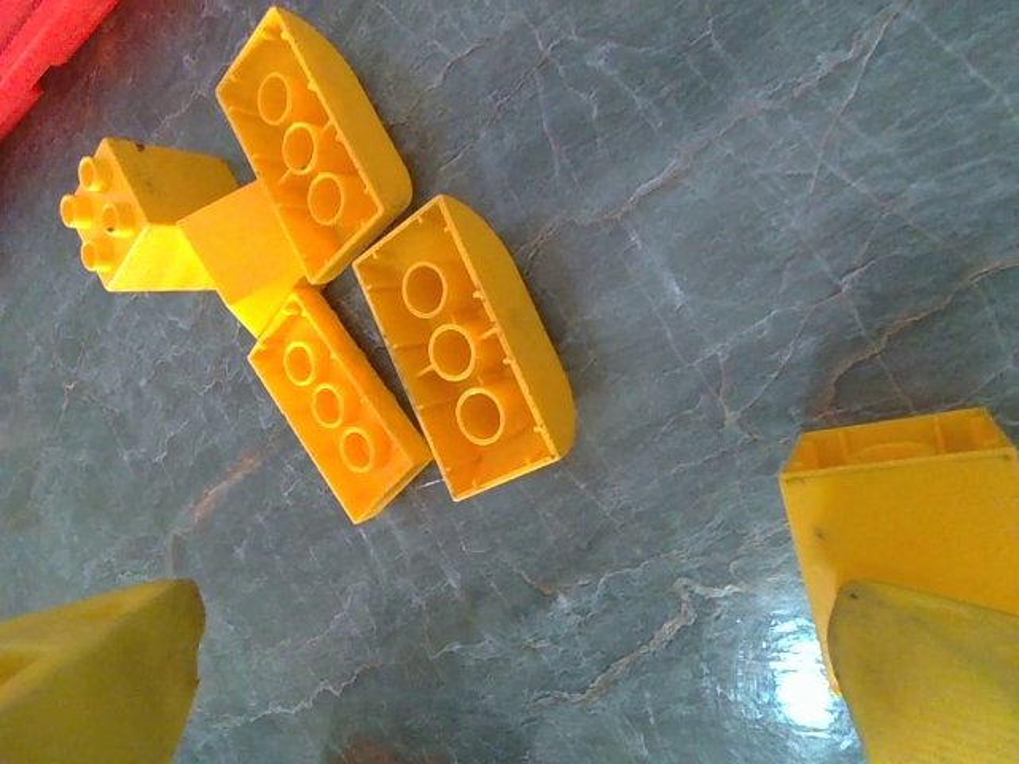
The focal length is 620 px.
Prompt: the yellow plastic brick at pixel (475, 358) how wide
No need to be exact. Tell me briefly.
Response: Probably around 4 cm.

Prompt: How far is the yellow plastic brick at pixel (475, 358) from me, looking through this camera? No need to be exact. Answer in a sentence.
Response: It's roughly 14 cm from the lens.

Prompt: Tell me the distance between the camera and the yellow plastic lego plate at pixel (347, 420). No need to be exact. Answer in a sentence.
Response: It's roughly 18 cm from the lens.

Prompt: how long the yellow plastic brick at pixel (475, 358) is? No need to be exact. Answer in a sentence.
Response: It measures roughly 6 cm.

